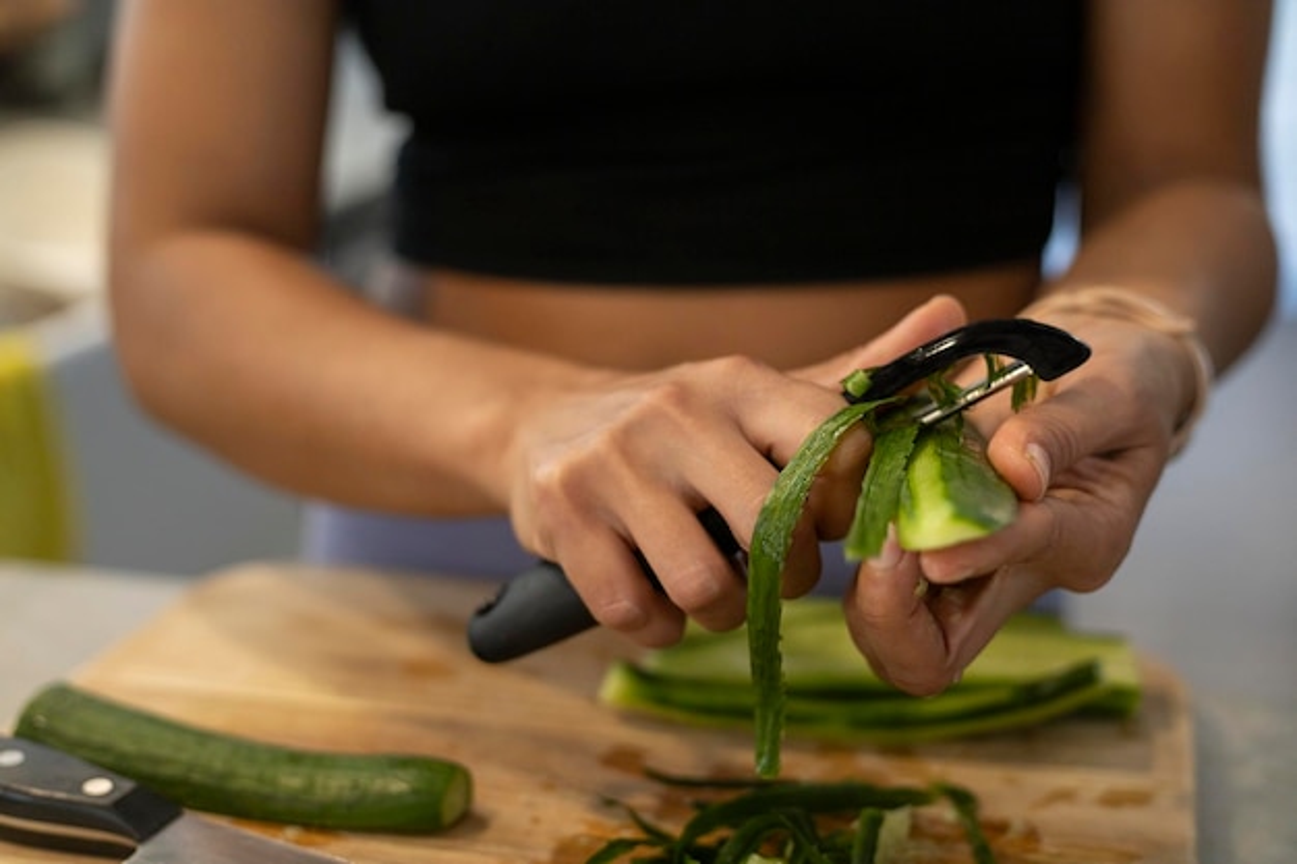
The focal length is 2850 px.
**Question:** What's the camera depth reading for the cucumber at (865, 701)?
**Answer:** About 0.92m

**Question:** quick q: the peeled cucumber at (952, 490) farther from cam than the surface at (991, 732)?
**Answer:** No

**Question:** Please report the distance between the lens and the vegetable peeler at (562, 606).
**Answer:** About 0.81m

